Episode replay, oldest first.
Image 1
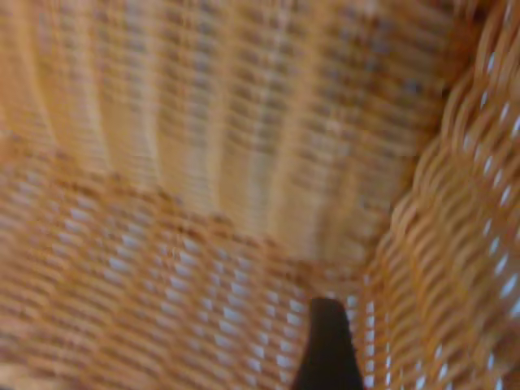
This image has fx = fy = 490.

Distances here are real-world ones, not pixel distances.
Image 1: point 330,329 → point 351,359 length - 1.3 centimeters.
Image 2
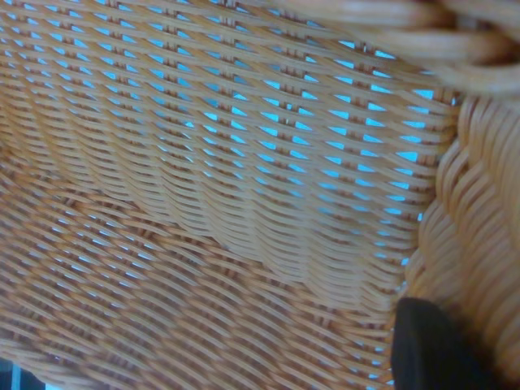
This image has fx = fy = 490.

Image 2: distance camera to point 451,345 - 9.9 centimeters.
